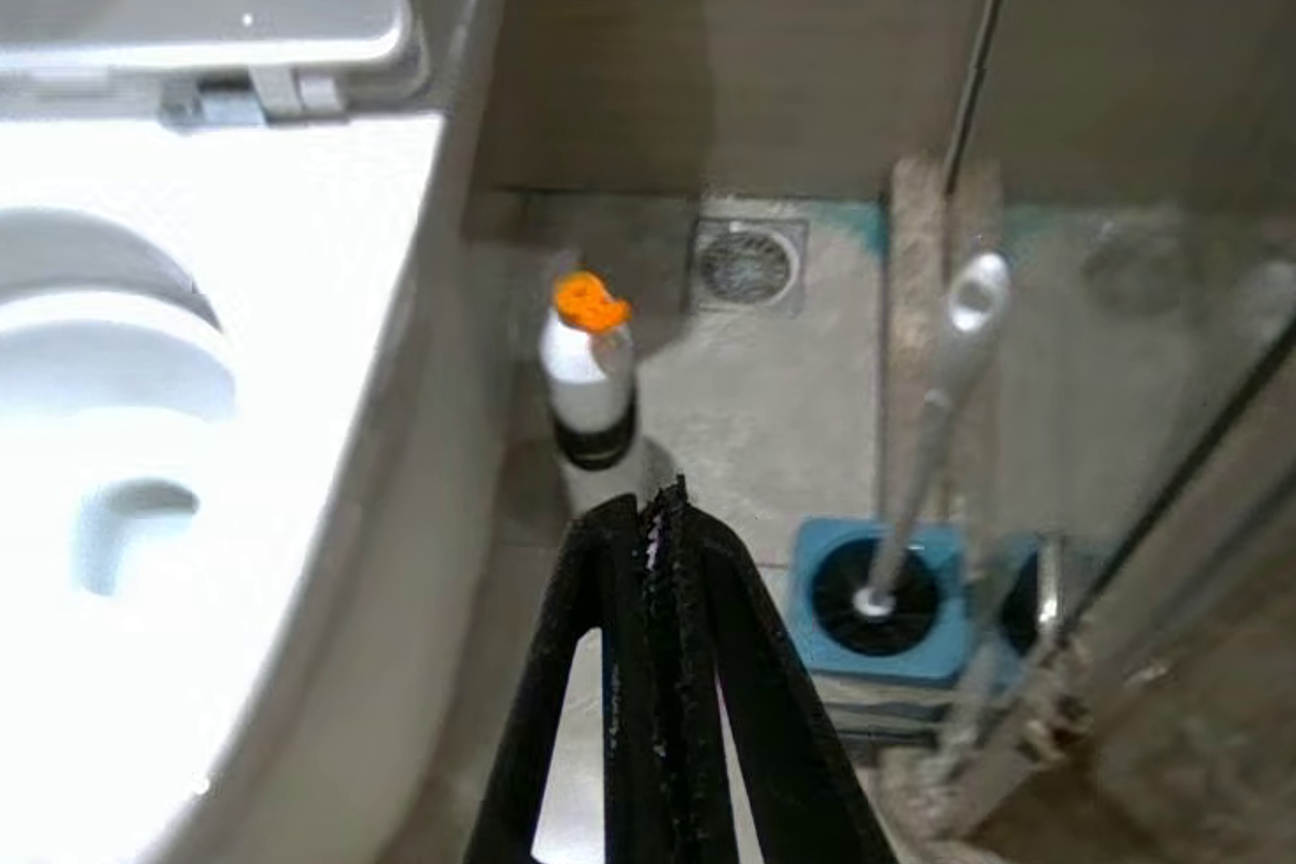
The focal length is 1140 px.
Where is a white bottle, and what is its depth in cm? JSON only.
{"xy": [589, 336], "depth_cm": 63.5}
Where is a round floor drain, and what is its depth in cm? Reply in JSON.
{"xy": [745, 261], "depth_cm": 92.4}
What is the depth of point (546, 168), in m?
0.947
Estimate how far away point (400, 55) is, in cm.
49.3
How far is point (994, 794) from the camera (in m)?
0.577
